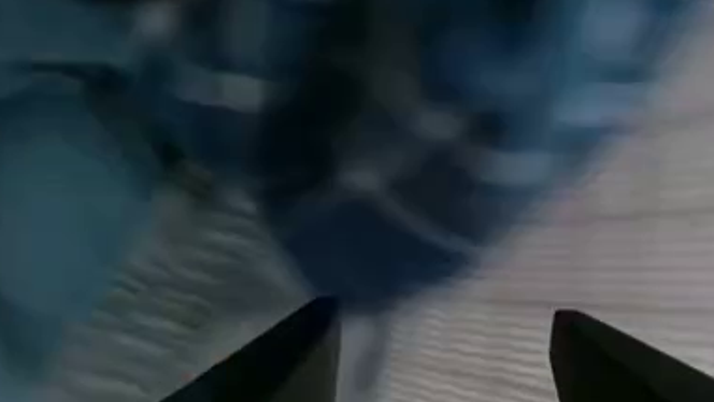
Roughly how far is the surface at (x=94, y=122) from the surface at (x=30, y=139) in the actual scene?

1.8 cm

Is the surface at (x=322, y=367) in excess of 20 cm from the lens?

no

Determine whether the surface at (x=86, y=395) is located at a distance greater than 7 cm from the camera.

yes

